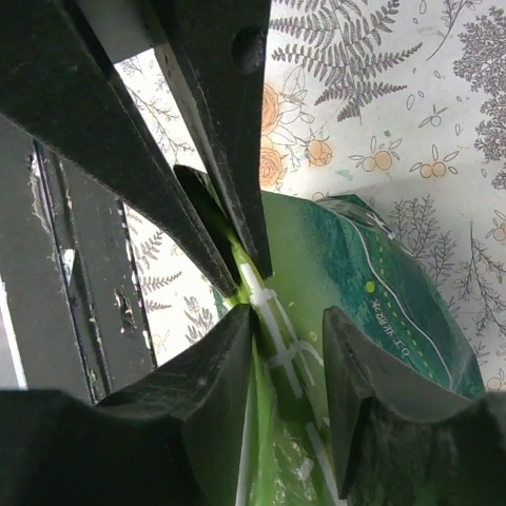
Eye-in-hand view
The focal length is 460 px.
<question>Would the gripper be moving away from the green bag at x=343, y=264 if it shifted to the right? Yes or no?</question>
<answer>No.</answer>
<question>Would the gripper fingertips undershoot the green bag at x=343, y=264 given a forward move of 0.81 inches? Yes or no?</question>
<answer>Yes.</answer>
